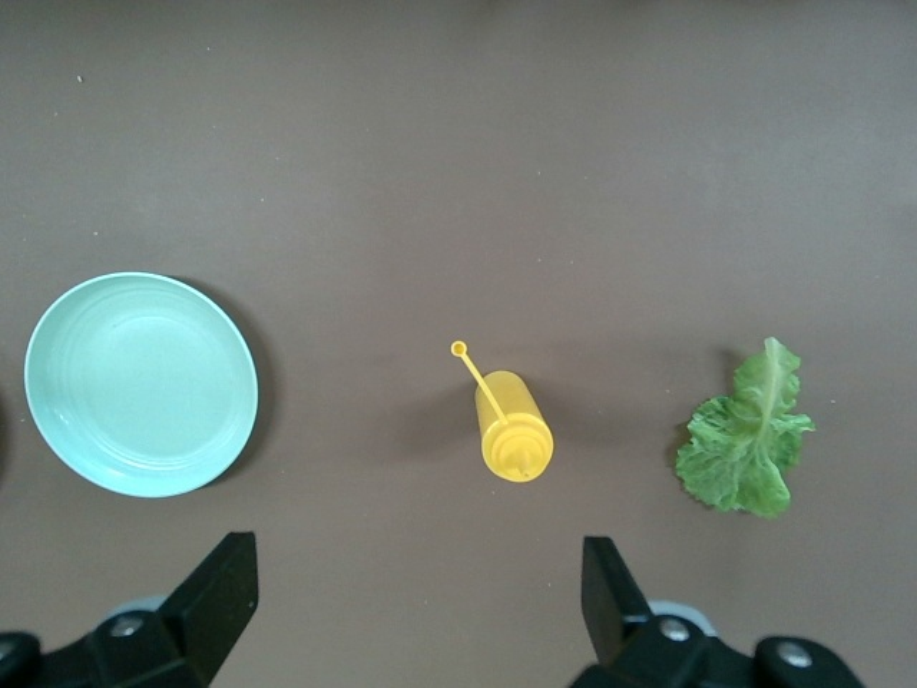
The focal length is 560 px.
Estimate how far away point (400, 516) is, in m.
0.522
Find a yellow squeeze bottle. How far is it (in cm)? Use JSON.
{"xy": [517, 443], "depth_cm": 35.4}
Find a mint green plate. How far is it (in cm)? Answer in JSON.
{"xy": [141, 383], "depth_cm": 49.4}
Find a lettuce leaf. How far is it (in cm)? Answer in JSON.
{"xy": [737, 457], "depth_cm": 49.7}
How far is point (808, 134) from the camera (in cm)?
47.1
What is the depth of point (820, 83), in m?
0.465
